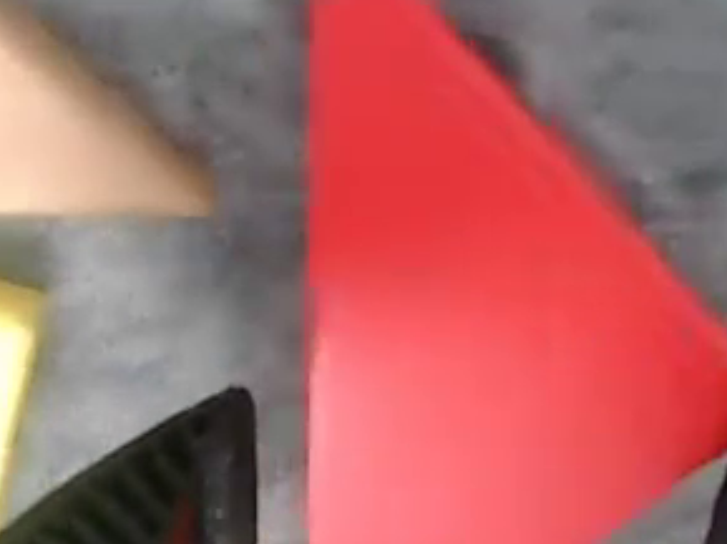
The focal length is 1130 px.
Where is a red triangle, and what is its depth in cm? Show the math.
Position in the image: (519, 374)
Endpoints: (309, 318), (714, 319)
Size in pixels = √((714 - 309)² + (319 - 318)²) = 405 px
Physical size ≈ 4.2 cm
Depth = focal length · physical size / size in pixels = 1130 · 4.2 / 405 = 11.7 cm
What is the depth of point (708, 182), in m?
0.121
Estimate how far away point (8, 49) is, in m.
0.112
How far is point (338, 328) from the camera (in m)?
0.118
